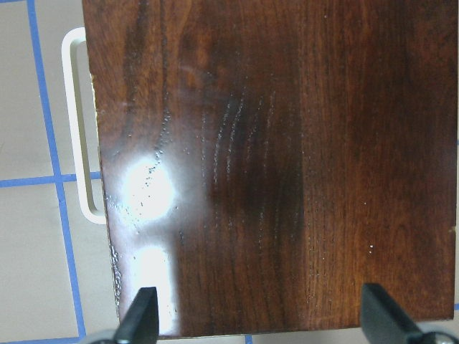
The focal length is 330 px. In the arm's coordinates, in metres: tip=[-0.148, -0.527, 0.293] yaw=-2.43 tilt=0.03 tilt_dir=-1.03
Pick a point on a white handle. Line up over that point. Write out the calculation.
White handle: pixel (75, 37)
Spot straight below the gripper: (248, 240)
Error right in the image ≈ -0.140 m
Error up in the image ≈ 0.164 m
Image right, in the arm's axes = (cos(yaw), sin(yaw)) = (cos(-2.43), sin(-2.43)) = (-0.757, -0.653)
Image up, in the arm's axes = (-sin(yaw), cos(yaw)) = (0.653, -0.757)
Move = error right × image right + error up × image up = -0.140 × (-0.757, -0.653) + 0.164 × (0.653, -0.757) = (0.213, -0.033) m
Target = tip + move = (-0.148, -0.527) + (0.213, -0.033) = (0.065, -0.560) m
Length of the move = √(0.213² + (-0.033)²) = 0.216 m
Lined up before moving (within 0.02 m)? 0.216 ≥ 0.02, so no
